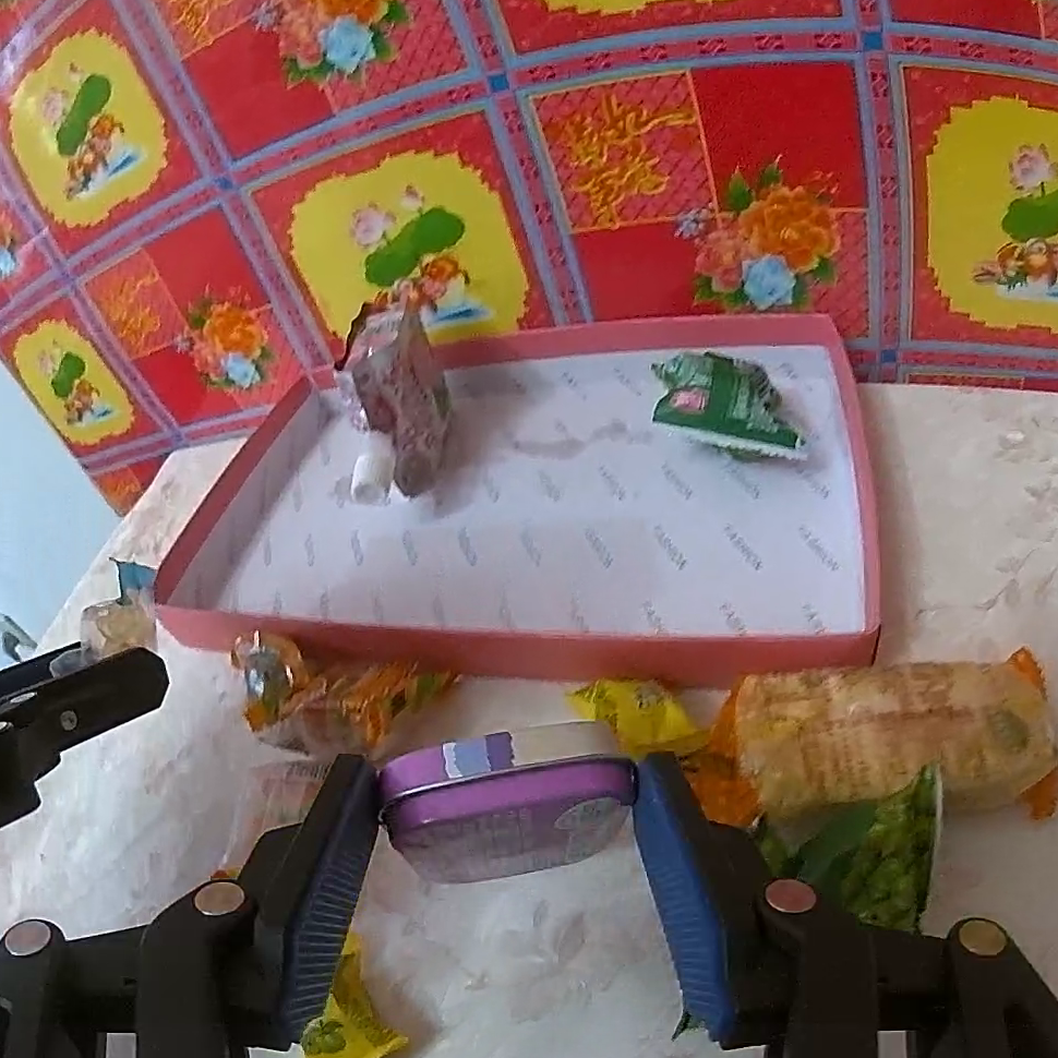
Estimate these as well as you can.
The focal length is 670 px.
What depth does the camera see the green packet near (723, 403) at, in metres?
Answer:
0.224
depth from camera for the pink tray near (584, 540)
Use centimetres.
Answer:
24.8
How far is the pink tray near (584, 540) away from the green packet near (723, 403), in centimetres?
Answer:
7.3
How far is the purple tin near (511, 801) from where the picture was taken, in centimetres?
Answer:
11.0
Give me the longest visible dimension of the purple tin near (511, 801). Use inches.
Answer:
1.8
